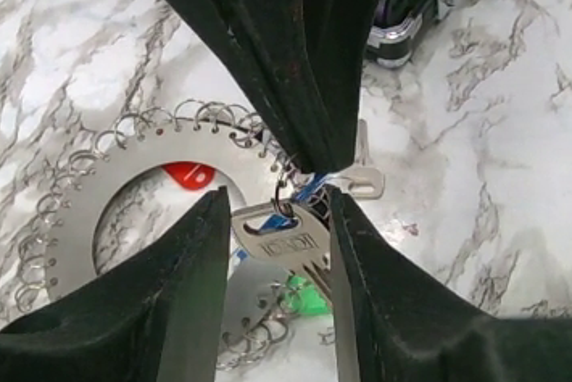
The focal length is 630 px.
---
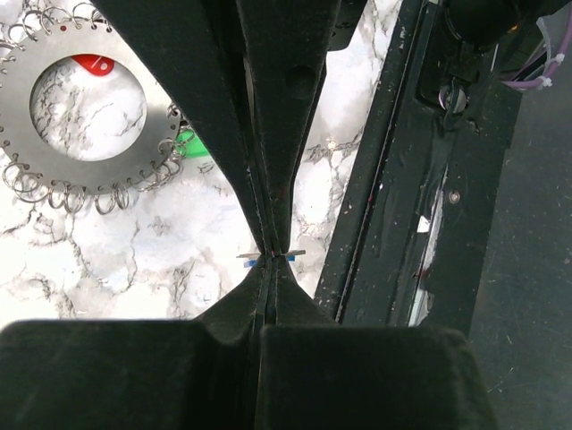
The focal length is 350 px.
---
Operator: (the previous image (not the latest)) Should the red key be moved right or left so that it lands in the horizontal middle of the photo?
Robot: Right
